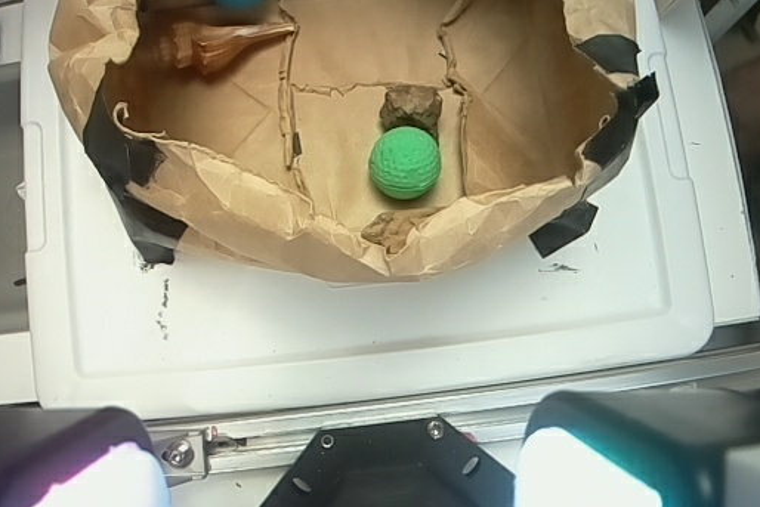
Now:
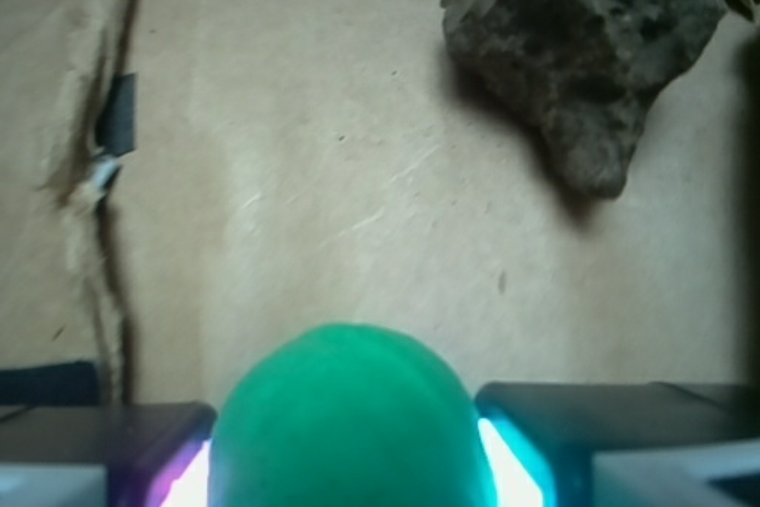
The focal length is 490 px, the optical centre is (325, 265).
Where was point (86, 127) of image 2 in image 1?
[292, 148]
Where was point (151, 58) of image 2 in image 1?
[301, 127]
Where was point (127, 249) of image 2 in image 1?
[307, 178]
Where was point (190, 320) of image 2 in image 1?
[327, 194]
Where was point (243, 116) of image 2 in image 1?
[330, 140]
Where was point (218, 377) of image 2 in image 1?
[336, 206]
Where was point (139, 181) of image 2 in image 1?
[306, 161]
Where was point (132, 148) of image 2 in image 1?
[302, 152]
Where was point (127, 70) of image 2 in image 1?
[295, 130]
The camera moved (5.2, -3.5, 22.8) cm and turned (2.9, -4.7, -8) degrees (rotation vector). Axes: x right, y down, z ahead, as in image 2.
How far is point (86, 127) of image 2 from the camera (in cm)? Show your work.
In image 1: (292, 148)
Lens distortion: small
Without the rotation = (292, 148) rotated by (-2.9, 4.7, 8) degrees = (347, 173)
Disparity in x = 347 - 86 = 261 px
Pixels from centre = 347 - 325 = 22 px
Depth = (focal length · move right - pixels from centre · move ahead) / disparity = (490 · 5.2 - 22 · 22.8) / 261 = (2548 - 501.6) / 261 = 2046.4 / 261 = 7.8 cm
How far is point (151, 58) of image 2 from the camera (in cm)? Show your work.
In image 1: (301, 127)
Lens distortion: small
Without the rotation = (301, 127) rotated by (-2.9, 4.7, 8) degrees = (359, 154)
Disparity in x = 359 - 151 = 208 px
Pixels from centre = 359 - 325 = 34 px
Depth = (focal length · move right - pixels from centre · move ahead) / disparity = (490 · 5.2 - 34 · 22.8) / 208 = (2548 - 775.2) / 208 = 1772.8 / 208 = 8.5 cm
